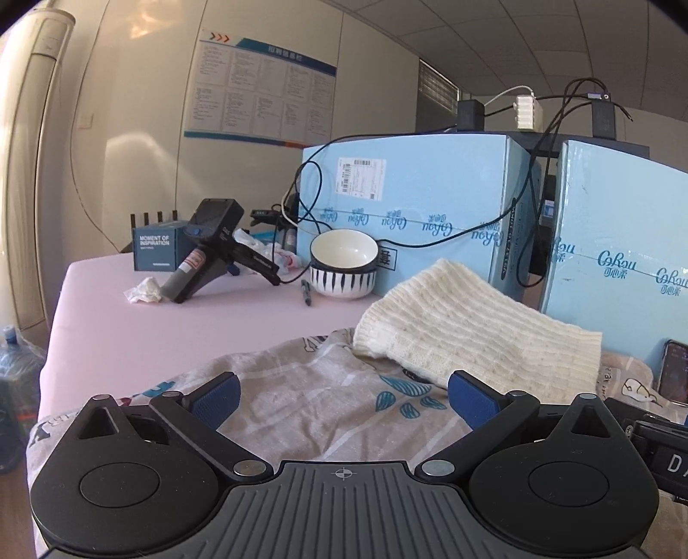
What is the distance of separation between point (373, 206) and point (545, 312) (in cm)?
33.7

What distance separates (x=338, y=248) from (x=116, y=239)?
5.291ft

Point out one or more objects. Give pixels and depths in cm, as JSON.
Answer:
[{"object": "pen", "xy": [306, 293], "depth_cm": 51.8}, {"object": "patterned grey cloth", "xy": [310, 400], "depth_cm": 22.6}, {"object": "folded cream knit sweater", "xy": [477, 335], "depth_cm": 29.1}, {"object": "striped bowl", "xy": [344, 268], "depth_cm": 49.1}, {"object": "crumpled tissue", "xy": [144, 290], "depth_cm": 43.2}, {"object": "pink table", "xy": [172, 335], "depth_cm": 34.5}]

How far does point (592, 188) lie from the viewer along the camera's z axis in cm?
28.2

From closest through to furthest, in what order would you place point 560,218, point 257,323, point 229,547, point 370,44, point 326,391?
point 229,547 < point 326,391 < point 560,218 < point 257,323 < point 370,44

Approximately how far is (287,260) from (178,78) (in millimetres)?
1702

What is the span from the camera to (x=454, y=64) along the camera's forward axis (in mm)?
2807

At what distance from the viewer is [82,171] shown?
121.8 cm

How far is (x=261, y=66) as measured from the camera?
175.5 cm

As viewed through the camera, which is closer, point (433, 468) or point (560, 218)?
point (433, 468)

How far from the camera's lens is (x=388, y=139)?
50.0 cm

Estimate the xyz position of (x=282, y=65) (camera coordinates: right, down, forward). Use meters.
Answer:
(-0.457, -1.672, 1.857)

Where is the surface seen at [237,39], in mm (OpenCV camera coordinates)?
(-729, -1733, 1555)

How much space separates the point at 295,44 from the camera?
184.7 cm

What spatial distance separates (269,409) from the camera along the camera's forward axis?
21.6 cm

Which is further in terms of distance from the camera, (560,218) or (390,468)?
(560,218)

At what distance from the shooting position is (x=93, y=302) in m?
0.402

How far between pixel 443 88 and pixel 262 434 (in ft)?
13.903
